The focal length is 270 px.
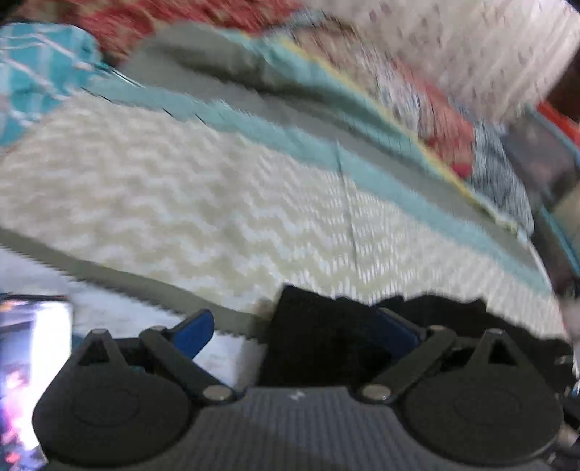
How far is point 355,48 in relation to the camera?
615 mm

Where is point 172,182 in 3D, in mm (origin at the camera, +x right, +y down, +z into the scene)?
(-129, -68, 252)

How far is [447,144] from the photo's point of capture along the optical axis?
597 millimetres

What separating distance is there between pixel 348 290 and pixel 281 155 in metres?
0.219

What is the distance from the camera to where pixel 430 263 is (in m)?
0.371

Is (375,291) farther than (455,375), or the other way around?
(375,291)

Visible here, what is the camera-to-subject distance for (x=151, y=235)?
0.205m

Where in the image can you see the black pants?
[326, 337]

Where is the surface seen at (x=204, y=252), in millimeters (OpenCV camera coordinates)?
(-77, 3, 217)

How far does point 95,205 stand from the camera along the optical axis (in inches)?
7.68

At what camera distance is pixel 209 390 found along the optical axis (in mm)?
63

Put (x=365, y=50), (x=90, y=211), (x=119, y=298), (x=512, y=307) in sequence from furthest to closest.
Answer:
(x=365, y=50), (x=512, y=307), (x=90, y=211), (x=119, y=298)

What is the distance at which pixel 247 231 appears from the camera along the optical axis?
0.245 meters

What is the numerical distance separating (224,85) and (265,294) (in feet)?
1.462

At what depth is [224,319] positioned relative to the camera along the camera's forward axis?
0.614 feet

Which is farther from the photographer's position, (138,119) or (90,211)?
(138,119)

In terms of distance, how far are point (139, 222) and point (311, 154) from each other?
28.4 centimetres

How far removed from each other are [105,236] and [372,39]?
1229mm
